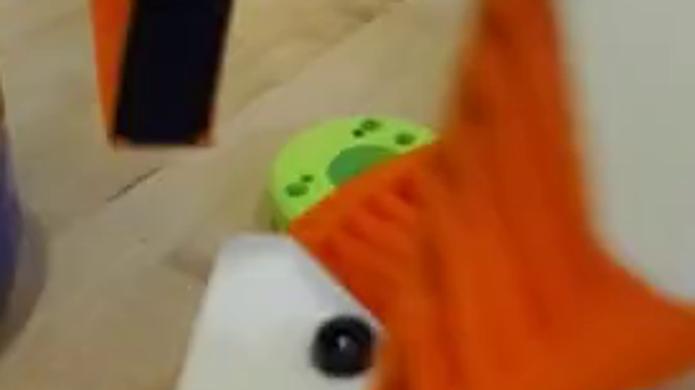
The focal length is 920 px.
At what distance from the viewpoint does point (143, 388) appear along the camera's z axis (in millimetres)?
351

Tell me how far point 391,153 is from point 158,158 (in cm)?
11.1

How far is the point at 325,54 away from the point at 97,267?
187 millimetres

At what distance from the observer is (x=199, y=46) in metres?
0.19

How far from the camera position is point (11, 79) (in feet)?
1.62

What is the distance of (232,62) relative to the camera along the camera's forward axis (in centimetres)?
51.4

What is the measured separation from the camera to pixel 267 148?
1.496ft

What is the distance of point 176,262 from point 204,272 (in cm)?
1.4

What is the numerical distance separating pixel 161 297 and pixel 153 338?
0.82 inches

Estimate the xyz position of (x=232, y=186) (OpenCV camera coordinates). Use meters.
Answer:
(-0.052, -0.005, 0.435)

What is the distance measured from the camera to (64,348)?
36.4 centimetres

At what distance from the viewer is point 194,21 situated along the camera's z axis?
0.19m

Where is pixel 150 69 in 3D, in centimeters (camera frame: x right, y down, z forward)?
(-3.9, -2.6, 19.3)

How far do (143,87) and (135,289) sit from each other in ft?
0.67

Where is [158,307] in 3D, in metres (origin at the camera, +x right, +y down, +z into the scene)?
(-0.073, 0.043, 0.379)

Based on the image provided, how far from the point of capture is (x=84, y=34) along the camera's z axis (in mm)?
531

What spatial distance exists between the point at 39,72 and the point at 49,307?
170 mm

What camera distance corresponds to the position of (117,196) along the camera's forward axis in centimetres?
43.1
